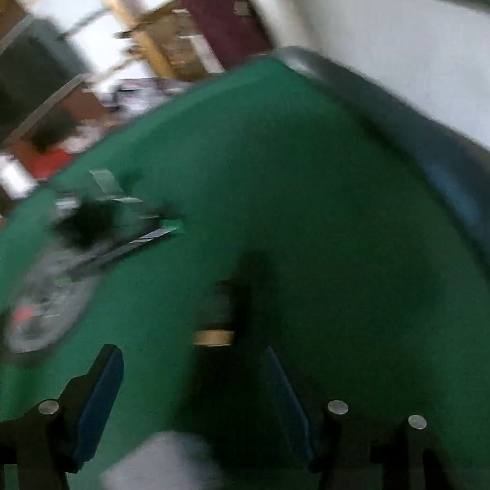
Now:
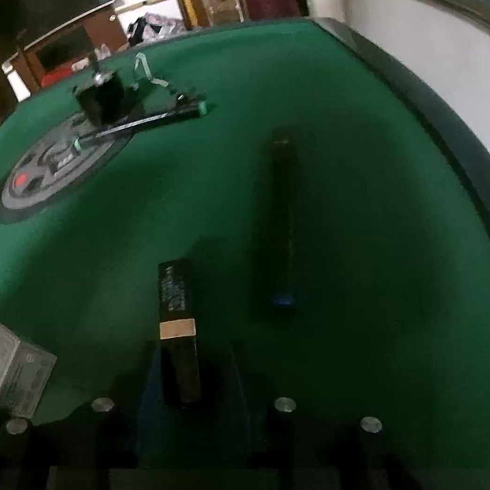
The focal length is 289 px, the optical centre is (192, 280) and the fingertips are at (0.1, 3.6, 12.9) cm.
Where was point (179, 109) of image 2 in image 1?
[152, 232]
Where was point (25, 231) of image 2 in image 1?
[37, 376]
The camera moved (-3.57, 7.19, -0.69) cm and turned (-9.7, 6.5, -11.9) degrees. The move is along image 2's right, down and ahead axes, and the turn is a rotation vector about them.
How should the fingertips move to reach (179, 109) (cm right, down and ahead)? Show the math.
Match in image 1: (152, 232)
Lens distortion: too large to triangulate
Depth by eye: about 24.5 cm
Right of the camera: about -1.2 cm
Down from the camera: about -16.6 cm
Offset = (right, down, depth) - fingertips = (-1.2, -16.6, 24.5) - (0.1, 3.6, 12.9) = (-1.3, -20.2, 11.6) cm
Between the fingers? no
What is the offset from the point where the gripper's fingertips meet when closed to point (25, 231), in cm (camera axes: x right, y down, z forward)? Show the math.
Match in image 1: (37, 376)
Lens distortion: too large to triangulate
Depth by eye: about 24.5 cm
Right of the camera: about -16.3 cm
Down from the camera: about -4.8 cm
Offset = (right, down, depth) - fingertips = (-16.3, -4.8, 24.5) - (0.1, 3.6, 12.9) = (-16.4, -8.4, 11.6) cm
Between the fingers? no
